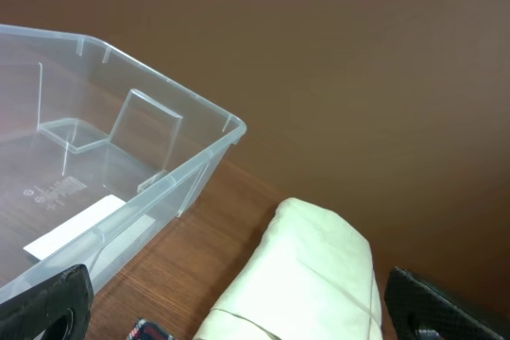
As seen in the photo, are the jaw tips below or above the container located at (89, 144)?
below

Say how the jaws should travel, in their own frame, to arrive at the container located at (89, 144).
230 mm to the left, 80 mm down, 342 mm forward

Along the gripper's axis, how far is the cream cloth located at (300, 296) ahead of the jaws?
approximately 171 mm

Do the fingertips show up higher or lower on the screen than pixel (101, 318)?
higher

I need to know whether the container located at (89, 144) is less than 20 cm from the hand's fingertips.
no

